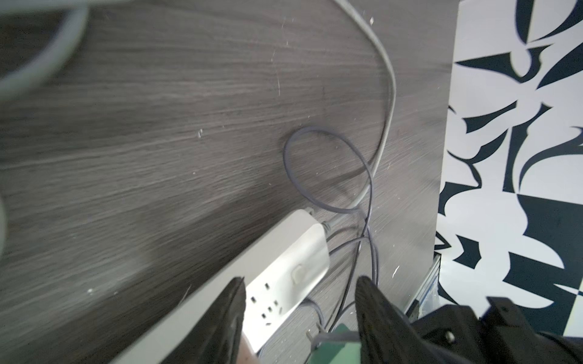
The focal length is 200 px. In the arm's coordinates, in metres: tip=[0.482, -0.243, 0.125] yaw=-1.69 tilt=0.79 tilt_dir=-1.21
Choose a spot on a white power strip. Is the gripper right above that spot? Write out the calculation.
White power strip: at (284, 263)
Spot straight below the gripper: (218, 228)
Gap right in the image ≈ 0.032 m
Gap up in the image ≈ -0.019 m
Image right, in the arm's axes = (cos(yaw), sin(yaw)) = (cos(-1.69), sin(-1.69)) = (-0.119, -0.993)
Image up, in the arm's axes = (-sin(yaw), cos(yaw)) = (0.993, -0.119)
Move = gap right × image right + gap up × image up = 0.032 × (-0.119, -0.993) + (-0.019) × (0.993, -0.119) = (-0.023, -0.030) m
Goal = tip + move = (0.482, -0.243) + (-0.023, -0.030) = (0.459, -0.273) m
Distance to move = √((-0.023)² + (-0.030)²) = 0.038 m
Lined up (within 0.02 m)? 0.038 ≥ 0.02, so no
